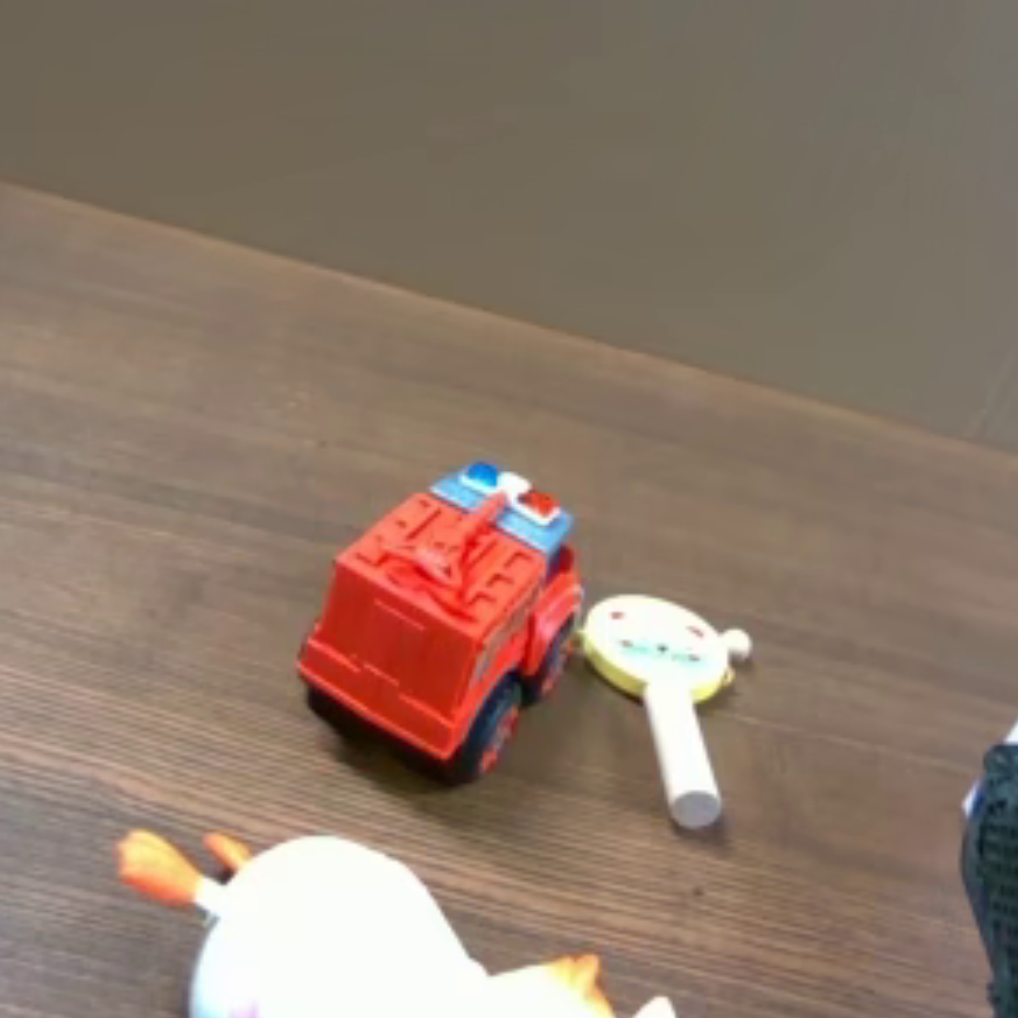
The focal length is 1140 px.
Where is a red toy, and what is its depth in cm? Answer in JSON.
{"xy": [453, 599], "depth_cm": 29.8}
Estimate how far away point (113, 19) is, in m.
0.582
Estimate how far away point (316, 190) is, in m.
0.611
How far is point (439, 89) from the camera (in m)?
0.576
